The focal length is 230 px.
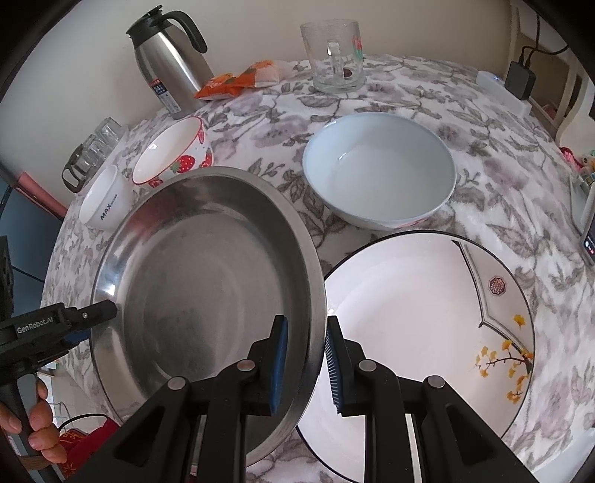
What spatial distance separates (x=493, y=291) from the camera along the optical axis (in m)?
0.126

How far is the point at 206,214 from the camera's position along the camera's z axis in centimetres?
18.6

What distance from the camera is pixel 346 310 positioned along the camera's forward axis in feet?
0.493

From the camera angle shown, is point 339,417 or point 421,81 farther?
point 421,81

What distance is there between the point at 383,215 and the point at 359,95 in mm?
218

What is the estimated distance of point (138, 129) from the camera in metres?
0.450

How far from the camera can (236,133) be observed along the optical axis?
0.276 metres

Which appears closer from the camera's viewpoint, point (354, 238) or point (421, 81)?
point (354, 238)

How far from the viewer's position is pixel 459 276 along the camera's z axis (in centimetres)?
14.2

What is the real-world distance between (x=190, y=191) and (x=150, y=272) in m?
0.088

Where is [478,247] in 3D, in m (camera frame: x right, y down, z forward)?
(0.126, -0.010, 0.128)

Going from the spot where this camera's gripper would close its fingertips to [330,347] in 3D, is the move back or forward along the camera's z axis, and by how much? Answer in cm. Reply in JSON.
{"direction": "back", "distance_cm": 3.3}

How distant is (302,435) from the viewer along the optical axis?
11.2 centimetres

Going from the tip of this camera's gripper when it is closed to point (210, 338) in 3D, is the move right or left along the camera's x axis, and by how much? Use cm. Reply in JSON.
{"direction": "left", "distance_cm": 6.9}

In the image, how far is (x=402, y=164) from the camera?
0.168 metres

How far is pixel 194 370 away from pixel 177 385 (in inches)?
4.04

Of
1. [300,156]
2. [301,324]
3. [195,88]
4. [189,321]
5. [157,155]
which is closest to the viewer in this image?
[301,324]

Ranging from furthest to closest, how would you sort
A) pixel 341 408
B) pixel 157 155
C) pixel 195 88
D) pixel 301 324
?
pixel 195 88 > pixel 157 155 > pixel 301 324 > pixel 341 408

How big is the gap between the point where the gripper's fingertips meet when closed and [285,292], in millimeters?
27

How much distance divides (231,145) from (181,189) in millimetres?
135

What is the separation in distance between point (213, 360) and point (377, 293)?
127mm

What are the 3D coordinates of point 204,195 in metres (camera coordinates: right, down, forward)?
(-0.082, -0.056, 0.174)

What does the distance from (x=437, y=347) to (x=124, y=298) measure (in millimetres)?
286

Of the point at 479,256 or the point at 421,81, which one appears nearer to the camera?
the point at 479,256

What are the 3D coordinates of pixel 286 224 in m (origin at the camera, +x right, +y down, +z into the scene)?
(-0.009, -0.022, 0.132)

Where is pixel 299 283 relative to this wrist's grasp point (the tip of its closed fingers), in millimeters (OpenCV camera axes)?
(-2, -24, 1)

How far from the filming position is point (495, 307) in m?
0.124
